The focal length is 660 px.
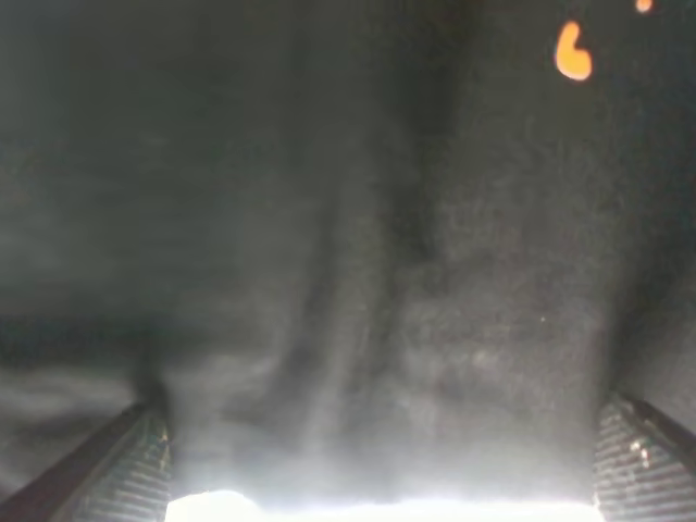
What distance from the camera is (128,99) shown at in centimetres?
10.4

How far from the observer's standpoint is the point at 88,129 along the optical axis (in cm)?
10.5

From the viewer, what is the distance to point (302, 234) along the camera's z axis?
11.6 cm

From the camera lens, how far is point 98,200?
0.111m
